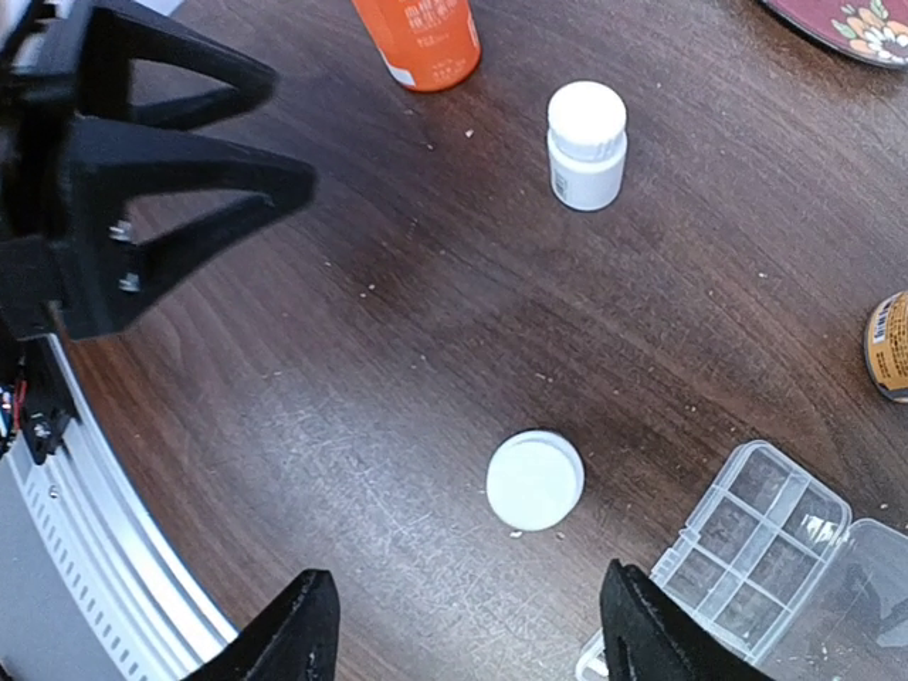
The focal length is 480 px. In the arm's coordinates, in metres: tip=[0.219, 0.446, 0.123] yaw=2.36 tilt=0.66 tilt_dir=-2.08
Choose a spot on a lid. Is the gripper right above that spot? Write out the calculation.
Lid: at (799, 588)
Spot straight below the gripper: (520, 518)
Gap right in the picture: about 0.127 m
Gap up in the picture: about -0.043 m
Picture right, in the arm's axes = (cos(yaw), sin(yaw)) = (cos(2.36), sin(2.36)) = (-0.710, 0.704)
Picture up, in the arm's axes = (-sin(yaw), cos(yaw)) = (-0.704, -0.710)
Move = gap right * picture right + gap up * picture up = 0.127 * (-0.710, 0.704) + (-0.043) * (-0.704, -0.710) = (-0.060, 0.120) m
Goal = tip + move = (0.219, 0.446) + (-0.060, 0.120) = (0.159, 0.566) m
Length of the move = sqrt((-0.060)^2 + 0.120^2) = 0.134 m
Lined up (within 0.02 m)? 0.134 >= 0.02, so no
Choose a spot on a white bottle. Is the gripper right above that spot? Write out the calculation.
White bottle: at (588, 114)
Spot straight below the gripper: (520, 518)
Gap right in the picture: about 0.038 m
Gap up in the picture: about 0.148 m
Picture right, in the arm's axes = (cos(yaw), sin(yaw)) = (cos(2.36), sin(2.36)) = (-0.710, 0.704)
Picture up, in the arm's axes = (-sin(yaw), cos(yaw)) = (-0.704, -0.710)
Move = gap right * picture right + gap up * picture up = 0.038 * (-0.710, 0.704) + 0.148 * (-0.704, -0.710) = (-0.131, -0.078) m
Goal = tip + move = (0.219, 0.446) + (-0.131, -0.078) = (0.088, 0.368) m
Length of the move = sqrt((-0.131)^2 + (-0.078)^2) = 0.152 m
Lined up (within 0.02 m)? 0.152 >= 0.02, so no
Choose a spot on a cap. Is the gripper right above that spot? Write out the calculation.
Cap: at (534, 483)
Spot straight below the gripper: (520, 518)
Gap right in the picture: about 0.011 m
Gap up in the picture: about 0.020 m
Picture right, in the arm's axes = (cos(yaw), sin(yaw)) = (cos(2.36), sin(2.36)) = (-0.710, 0.704)
Picture up, in the arm's axes = (-sin(yaw), cos(yaw)) = (-0.704, -0.710)
Move = gap right * picture right + gap up * picture up = 0.011 * (-0.710, 0.704) + 0.020 * (-0.704, -0.710) = (-0.022, -0.006) m
Goal = tip + move = (0.219, 0.446) + (-0.022, -0.006) = (0.197, 0.440) m
Length of the move = sqrt((-0.022)^2 + (-0.006)^2) = 0.023 m
Lined up (within 0.02 m)? 0.023 >= 0.02, so no
